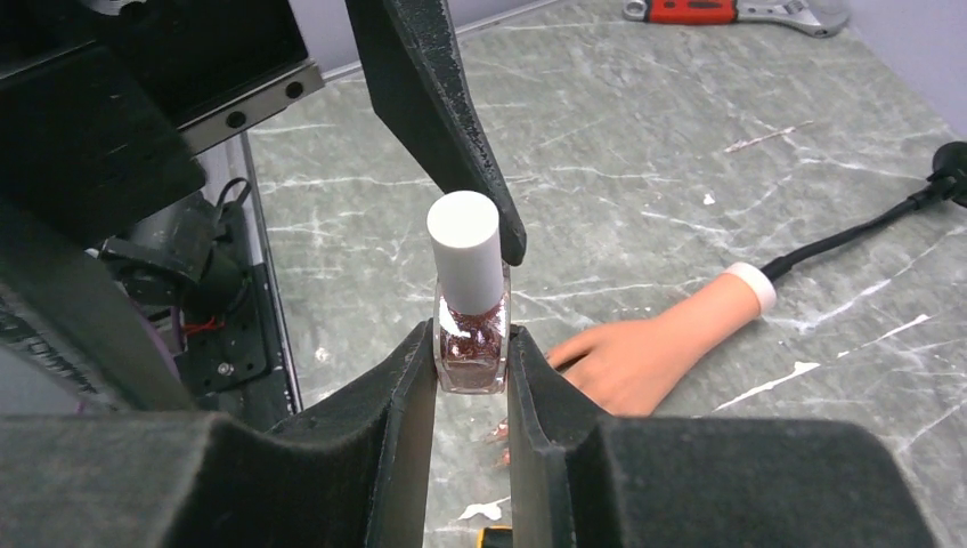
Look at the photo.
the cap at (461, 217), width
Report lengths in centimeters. I'd say 1.4 cm.
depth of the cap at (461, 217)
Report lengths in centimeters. I'd estimate 10.6 cm.
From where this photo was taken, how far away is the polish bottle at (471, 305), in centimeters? Its depth is about 12.3 cm.
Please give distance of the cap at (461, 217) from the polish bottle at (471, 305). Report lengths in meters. About 0.026 m.
